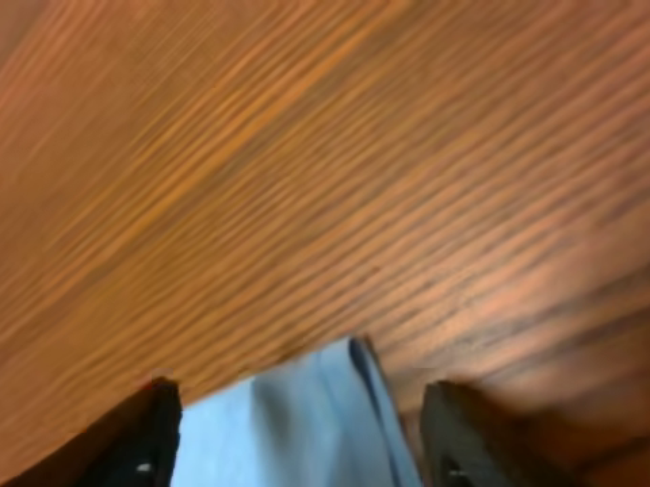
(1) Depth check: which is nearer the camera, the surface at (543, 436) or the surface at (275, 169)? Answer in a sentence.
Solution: Of the surface at (543, 436) and the surface at (275, 169), nearest the camera position is the surface at (543, 436).
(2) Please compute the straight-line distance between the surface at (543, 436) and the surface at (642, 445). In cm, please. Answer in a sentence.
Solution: The segment joining the surface at (543, 436) and the surface at (642, 445) has a length of 1.7cm.
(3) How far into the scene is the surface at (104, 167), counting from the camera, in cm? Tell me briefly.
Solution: Measured from the camera, the surface at (104, 167) is 18.0cm away.
